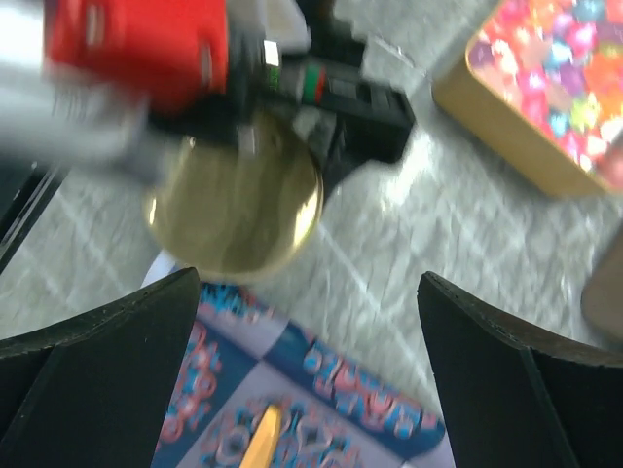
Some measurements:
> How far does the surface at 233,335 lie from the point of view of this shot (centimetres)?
around 23.0 centimetres
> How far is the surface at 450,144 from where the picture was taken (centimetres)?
around 24.4 centimetres
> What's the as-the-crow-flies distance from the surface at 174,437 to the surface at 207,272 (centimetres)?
around 13.8 centimetres
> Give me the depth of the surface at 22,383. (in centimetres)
around 6.4 centimetres
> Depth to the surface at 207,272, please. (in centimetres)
around 17.3 centimetres
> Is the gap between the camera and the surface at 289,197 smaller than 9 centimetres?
no
